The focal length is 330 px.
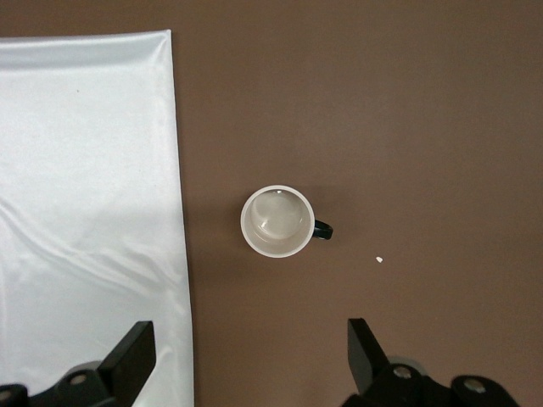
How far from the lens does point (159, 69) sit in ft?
1.597

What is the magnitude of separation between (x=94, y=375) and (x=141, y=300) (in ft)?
1.511

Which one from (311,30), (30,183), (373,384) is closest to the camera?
(373,384)

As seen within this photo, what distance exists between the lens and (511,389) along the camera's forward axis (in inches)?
20.81

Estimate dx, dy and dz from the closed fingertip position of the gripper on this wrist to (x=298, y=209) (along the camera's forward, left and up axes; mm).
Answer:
(340, -49, 52)

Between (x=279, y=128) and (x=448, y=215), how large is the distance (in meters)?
0.291

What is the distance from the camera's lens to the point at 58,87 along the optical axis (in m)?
0.494

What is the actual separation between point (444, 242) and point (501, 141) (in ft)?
0.568

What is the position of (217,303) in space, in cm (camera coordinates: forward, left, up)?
(52.8, 9.0, -16.0)

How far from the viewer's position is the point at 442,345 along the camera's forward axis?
52.4 centimetres

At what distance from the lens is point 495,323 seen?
518 mm

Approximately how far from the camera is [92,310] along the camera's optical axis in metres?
0.530

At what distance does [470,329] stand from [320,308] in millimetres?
243

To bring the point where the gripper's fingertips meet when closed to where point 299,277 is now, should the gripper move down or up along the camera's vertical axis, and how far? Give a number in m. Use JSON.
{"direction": "down", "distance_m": 0.055}

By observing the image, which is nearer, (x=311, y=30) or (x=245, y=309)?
(x=311, y=30)

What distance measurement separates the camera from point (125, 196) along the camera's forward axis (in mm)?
509

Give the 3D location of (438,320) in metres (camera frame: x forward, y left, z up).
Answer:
(0.520, -0.263, -0.185)

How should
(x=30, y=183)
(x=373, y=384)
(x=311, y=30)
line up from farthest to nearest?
(x=30, y=183)
(x=311, y=30)
(x=373, y=384)

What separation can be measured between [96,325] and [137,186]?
0.242 metres

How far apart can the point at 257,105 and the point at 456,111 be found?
0.297 meters

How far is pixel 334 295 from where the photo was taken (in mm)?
521

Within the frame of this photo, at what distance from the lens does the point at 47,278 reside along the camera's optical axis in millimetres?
527

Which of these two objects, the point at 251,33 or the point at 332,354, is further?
the point at 332,354

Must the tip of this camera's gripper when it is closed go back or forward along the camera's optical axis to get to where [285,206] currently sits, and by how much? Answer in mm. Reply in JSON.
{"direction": "forward", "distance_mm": 340}

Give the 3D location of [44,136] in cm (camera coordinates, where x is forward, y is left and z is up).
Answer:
(50.3, 35.4, 10.6)

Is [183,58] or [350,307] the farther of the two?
[350,307]

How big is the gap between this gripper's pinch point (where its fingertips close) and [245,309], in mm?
381
